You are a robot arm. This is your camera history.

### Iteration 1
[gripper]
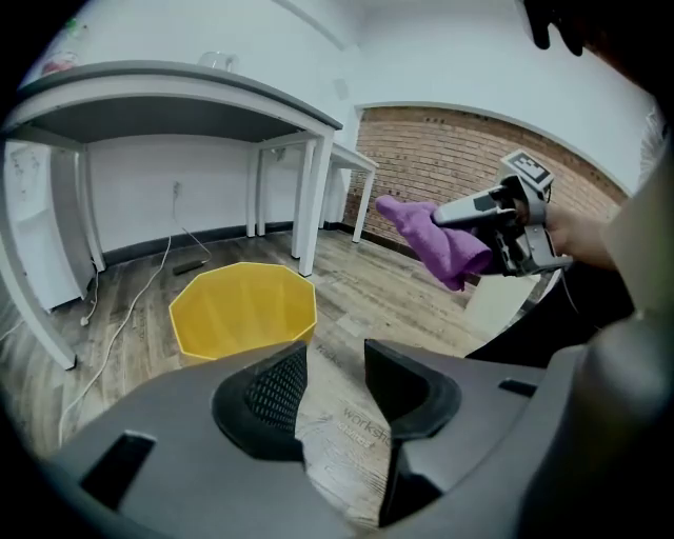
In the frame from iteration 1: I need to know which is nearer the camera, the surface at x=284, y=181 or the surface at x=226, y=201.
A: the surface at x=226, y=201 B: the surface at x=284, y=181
A
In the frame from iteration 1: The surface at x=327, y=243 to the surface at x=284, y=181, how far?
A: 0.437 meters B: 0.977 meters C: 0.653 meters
C

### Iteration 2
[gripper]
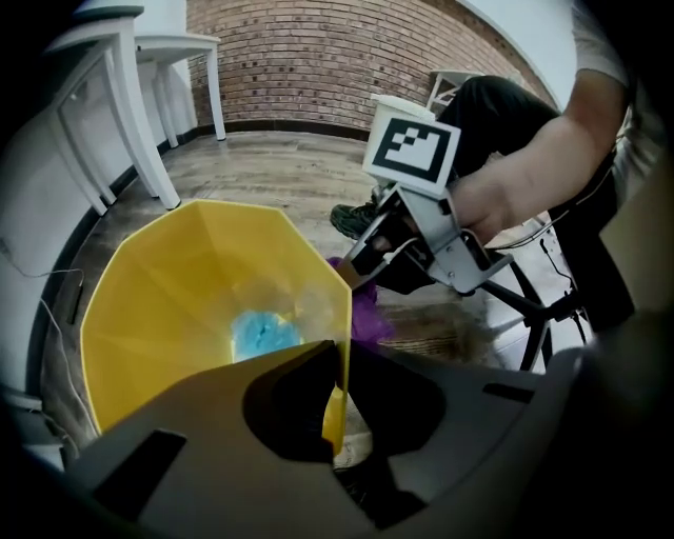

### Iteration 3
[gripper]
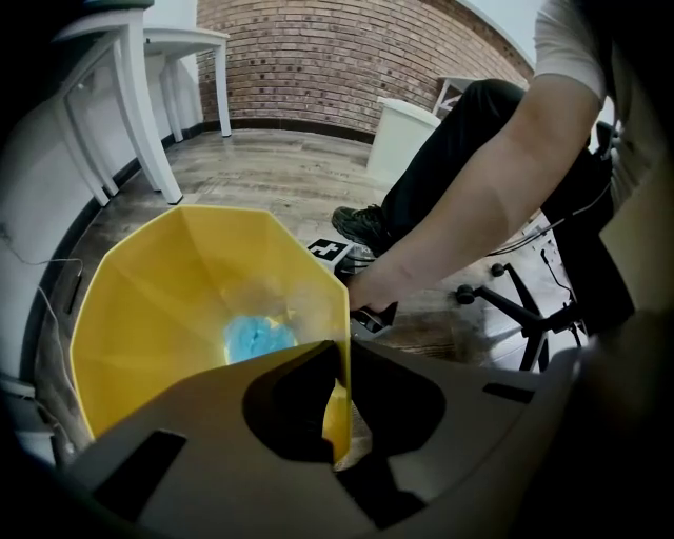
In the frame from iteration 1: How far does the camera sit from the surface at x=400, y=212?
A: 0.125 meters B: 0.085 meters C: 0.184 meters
C
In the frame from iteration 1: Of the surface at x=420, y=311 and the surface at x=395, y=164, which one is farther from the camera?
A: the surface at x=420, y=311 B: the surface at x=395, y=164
B
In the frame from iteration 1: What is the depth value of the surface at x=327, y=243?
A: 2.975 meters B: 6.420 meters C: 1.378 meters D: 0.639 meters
C
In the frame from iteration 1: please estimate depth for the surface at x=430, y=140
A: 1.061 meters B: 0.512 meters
A
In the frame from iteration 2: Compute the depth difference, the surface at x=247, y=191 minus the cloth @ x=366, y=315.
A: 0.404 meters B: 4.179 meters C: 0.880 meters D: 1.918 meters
A
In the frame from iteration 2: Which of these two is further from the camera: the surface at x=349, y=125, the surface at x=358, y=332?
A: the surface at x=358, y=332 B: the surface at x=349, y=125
B
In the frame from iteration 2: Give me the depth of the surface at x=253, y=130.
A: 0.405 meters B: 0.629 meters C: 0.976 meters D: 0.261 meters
C
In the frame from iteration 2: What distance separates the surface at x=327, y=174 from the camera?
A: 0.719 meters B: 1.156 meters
A
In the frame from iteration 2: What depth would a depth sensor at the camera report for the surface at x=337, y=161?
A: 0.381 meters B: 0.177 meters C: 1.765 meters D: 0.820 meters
D
